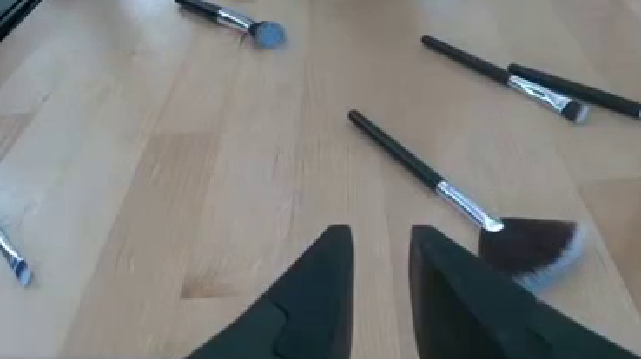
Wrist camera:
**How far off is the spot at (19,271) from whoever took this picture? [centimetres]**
26cm

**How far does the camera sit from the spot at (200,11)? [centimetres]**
46cm

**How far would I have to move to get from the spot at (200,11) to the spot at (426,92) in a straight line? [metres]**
0.23m

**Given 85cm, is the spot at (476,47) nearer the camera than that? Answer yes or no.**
yes

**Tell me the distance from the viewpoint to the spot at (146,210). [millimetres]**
282mm

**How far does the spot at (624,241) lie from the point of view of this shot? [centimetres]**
23cm

